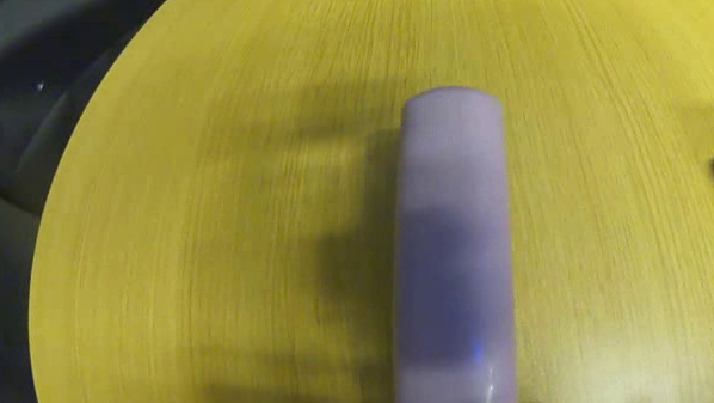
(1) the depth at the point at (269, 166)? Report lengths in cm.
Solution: 19.6cm or so.
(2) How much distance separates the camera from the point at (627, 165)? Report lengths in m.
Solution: Maybe 0.150m.
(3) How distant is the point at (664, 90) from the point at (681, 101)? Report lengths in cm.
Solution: I get 1.2cm.
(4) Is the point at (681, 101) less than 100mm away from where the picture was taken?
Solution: no
